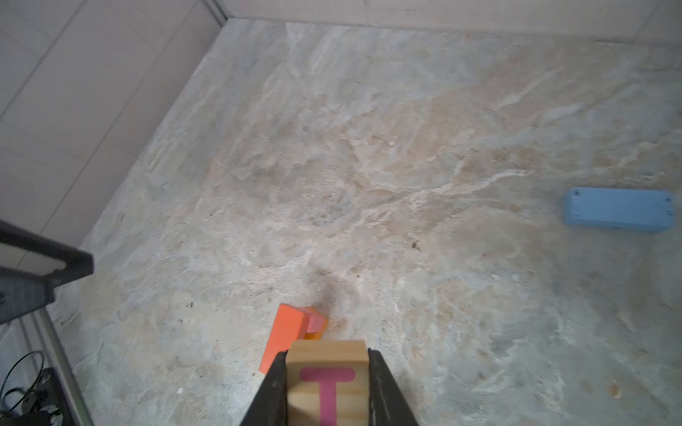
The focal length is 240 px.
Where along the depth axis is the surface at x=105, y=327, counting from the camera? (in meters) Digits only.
0.407
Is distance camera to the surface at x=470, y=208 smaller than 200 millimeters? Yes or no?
no
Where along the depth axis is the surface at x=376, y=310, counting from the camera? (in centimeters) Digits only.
25.9
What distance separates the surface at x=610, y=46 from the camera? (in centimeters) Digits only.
25.2
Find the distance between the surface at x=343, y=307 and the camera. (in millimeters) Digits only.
273
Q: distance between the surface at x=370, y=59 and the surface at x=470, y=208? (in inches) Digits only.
10.4
